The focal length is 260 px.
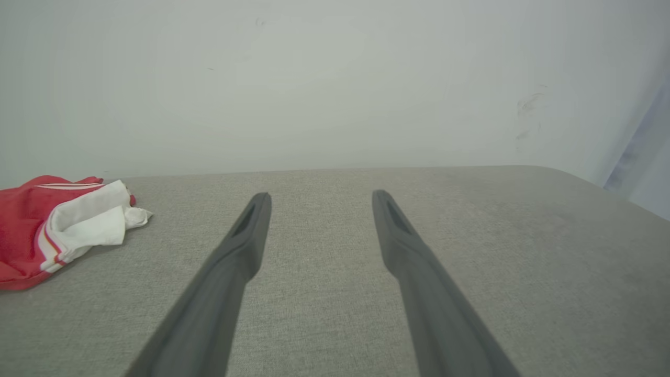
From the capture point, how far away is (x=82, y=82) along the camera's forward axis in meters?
0.489

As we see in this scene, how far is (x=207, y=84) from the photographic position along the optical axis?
536 mm

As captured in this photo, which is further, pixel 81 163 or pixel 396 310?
pixel 81 163

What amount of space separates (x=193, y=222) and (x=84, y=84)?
0.452 metres

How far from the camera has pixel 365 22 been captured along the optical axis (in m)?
0.542

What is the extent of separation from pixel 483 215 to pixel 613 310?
0.162m

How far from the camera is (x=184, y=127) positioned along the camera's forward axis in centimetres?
56.5

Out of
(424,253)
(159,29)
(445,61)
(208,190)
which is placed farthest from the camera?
(445,61)

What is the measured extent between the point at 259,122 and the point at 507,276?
0.538 m

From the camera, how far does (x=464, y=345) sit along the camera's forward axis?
2.01 inches

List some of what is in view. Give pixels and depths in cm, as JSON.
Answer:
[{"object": "garment", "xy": [57, 224], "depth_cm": 25.6}]

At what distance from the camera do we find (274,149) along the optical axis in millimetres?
627

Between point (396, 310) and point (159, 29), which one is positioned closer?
point (396, 310)

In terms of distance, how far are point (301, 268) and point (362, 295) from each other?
0.213 feet

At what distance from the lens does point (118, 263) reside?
24.7 cm

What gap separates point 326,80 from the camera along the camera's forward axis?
1.905 ft

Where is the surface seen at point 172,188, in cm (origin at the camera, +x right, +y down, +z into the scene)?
(-24.9, 1.2, 39.1)

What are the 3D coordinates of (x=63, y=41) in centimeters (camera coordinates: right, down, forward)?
(-51.6, -26.5, 45.1)
